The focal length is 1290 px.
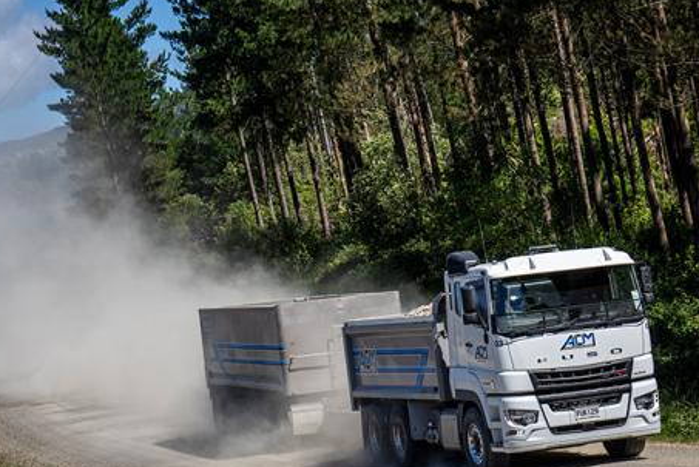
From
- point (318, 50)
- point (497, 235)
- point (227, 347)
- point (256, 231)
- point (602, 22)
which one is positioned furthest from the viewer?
point (256, 231)

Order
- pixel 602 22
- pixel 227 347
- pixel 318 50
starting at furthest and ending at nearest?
pixel 318 50
pixel 602 22
pixel 227 347

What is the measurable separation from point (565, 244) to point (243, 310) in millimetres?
14506

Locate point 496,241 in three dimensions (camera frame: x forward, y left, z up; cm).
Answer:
(4188, -476, -25)

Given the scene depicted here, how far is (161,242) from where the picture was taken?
2950 inches

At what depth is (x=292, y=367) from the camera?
25.5 meters

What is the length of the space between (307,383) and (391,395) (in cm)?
409

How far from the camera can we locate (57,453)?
3007cm

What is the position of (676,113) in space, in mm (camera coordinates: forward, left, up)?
(33557, -8517, 3134)

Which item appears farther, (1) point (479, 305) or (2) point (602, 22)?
(2) point (602, 22)

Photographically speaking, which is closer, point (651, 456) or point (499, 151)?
point (651, 456)

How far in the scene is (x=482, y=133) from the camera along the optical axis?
4623cm

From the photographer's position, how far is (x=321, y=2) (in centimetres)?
5217

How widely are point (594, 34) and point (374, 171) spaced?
53.8 ft

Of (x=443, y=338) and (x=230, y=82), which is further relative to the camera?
(x=230, y=82)

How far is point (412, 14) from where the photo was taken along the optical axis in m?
48.5

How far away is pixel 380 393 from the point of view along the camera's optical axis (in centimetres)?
2209

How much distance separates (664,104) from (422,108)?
27.1 metres

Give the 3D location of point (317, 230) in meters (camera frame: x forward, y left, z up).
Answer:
(62.20, 1.56, 0.15)

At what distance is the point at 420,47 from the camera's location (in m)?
50.4

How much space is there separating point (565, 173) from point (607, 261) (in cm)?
4316

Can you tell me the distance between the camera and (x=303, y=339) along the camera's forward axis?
25643mm

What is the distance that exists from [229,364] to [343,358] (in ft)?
14.5
